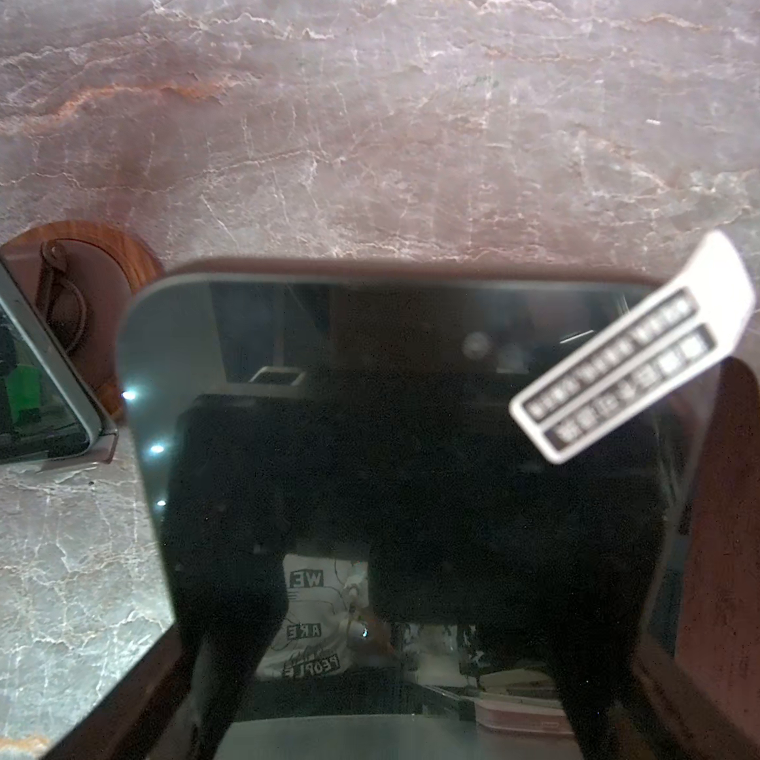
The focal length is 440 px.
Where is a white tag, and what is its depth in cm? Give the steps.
Pixel: (636, 349)
Opposite edges: (614, 321), (673, 391)
Span in pixels = √((673 - 614)² + (391 - 321)²) = 92 px
Physical span ≈ 1.1 cm
Depth = focal length × physical span / span in pixels = 440 × 1.1 / 92 = 5.3 cm
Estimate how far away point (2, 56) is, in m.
0.228
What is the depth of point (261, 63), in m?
0.224
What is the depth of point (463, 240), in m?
0.201
